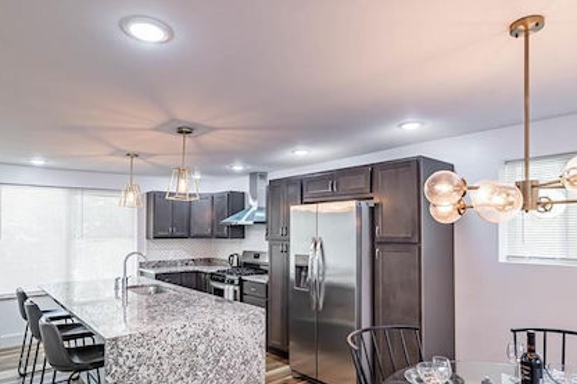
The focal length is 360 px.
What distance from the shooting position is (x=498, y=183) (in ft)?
5.25

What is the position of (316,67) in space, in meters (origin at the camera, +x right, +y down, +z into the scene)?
(0.15, -0.67, 2.05)

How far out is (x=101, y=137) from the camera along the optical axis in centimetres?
344

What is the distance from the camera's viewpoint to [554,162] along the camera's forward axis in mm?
3027

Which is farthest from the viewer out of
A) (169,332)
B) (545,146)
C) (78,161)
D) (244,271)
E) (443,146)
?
(244,271)

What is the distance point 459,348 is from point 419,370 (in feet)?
5.25

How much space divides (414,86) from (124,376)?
2.44 metres

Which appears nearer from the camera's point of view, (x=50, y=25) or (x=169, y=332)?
(x=50, y=25)

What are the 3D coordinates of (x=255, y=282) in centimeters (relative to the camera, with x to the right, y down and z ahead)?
(-44, 120, 468)

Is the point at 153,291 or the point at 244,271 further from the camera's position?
the point at 244,271

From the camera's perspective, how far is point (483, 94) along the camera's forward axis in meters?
2.48

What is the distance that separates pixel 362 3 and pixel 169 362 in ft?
7.13

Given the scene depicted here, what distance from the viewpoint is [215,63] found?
1996 millimetres

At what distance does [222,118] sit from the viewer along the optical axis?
2929 millimetres

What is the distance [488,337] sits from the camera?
122 inches

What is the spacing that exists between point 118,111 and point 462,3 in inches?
90.6

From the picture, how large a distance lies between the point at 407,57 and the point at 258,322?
1.99 meters

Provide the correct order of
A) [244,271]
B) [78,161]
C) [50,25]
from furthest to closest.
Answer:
[244,271] > [78,161] > [50,25]

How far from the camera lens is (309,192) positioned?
156 inches

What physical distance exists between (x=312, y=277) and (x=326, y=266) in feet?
0.66

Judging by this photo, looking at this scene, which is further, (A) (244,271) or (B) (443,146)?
(A) (244,271)

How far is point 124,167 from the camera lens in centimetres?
505

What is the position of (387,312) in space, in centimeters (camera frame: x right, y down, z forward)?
(88, 109, 318)
